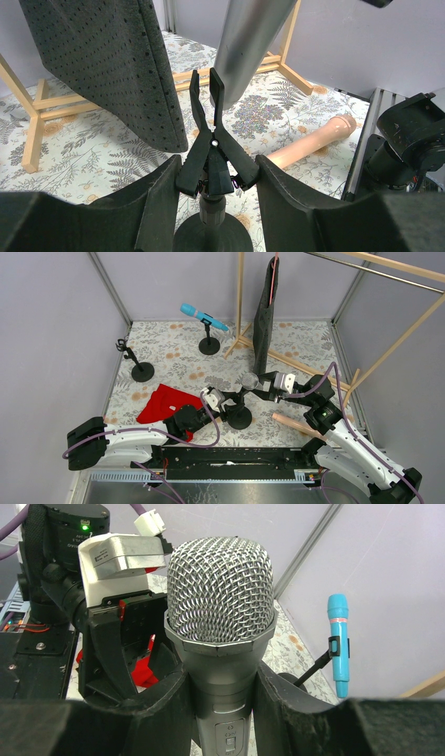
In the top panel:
Input: What distance separates the black spring clip seen at (209, 139) from the camera (inches)? Digits only.
Output: 5.4
